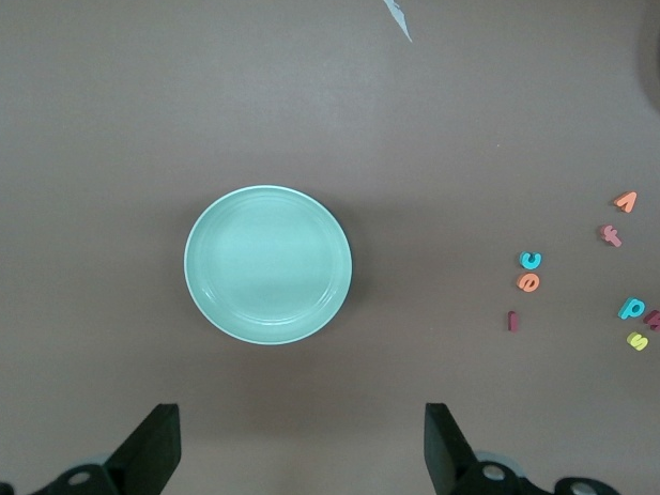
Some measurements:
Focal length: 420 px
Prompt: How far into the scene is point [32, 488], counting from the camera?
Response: 58.1 cm.

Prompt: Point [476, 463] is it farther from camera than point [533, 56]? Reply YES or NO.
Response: NO.

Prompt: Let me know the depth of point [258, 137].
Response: 47.9 cm.

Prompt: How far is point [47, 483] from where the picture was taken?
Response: 58.0 cm.

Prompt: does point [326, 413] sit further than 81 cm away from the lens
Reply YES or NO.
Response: NO.

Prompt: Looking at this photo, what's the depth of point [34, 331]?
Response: 52.4 cm.

